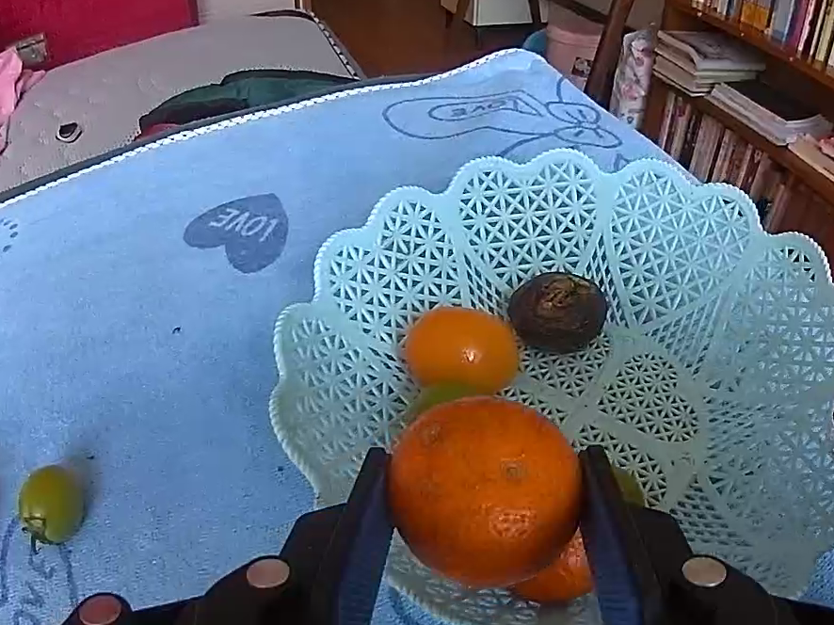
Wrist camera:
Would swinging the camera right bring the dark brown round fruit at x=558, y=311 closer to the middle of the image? yes
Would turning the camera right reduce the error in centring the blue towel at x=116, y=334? no
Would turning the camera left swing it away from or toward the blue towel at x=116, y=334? toward
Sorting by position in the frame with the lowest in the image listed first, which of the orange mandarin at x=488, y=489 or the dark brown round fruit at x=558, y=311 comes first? the orange mandarin
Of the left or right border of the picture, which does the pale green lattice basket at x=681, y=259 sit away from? left
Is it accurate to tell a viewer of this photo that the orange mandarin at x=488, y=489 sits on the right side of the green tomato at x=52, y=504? yes
